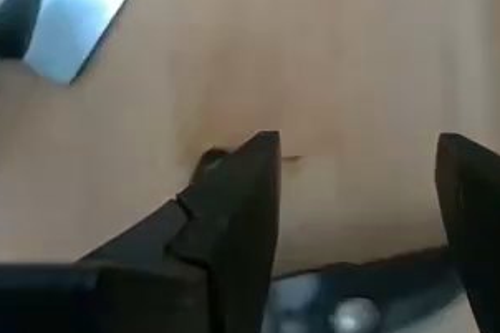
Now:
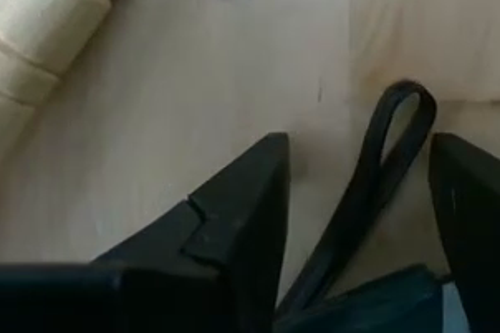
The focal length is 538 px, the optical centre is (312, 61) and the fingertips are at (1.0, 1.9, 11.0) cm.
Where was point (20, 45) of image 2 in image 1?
out of view
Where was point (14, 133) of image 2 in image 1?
out of view
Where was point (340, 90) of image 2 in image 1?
[169, 157]
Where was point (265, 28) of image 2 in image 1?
[102, 113]
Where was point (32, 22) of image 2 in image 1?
out of view
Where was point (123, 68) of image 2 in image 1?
out of view
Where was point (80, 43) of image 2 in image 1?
out of view
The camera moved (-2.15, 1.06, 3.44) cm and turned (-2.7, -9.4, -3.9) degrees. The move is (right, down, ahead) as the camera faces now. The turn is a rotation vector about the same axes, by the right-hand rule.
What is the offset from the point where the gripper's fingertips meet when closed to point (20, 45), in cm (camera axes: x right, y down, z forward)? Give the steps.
Match in image 1: out of view, so can't triangulate
Depth ~ 9.7 cm
Right of the camera = (x - centre x) * depth / focal length = (20 - 312) * 9.7 / 538 = -5.3 cm
Down from the camera = (y - centre y) * depth / focal length = (45 - 61) * 9.7 / 538 = -0.3 cm
From the fingertips = (right, down, depth) - fingertips = (-5.3, -0.3, 9.7) - (1.0, 1.9, 11.0) = (-6.3, -2.2, -1.3) cm
Between the fingers? no
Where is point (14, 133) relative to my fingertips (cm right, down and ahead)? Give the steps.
Match in image 1: out of view, so can't triangulate
Depth ~ 10.1 cm
Right of the camera = (x - centre x) * depth / focal length = (14 - 312) * 10.1 / 538 = -5.6 cm
Down from the camera = (y - centre y) * depth / focal length = (133 - 61) * 10.1 / 538 = 1.4 cm
From the fingertips = (right, down, depth) - fingertips = (-5.6, 1.4, 10.1) - (1.0, 1.9, 11.0) = (-6.6, -0.5, -0.9) cm
Between the fingers? no
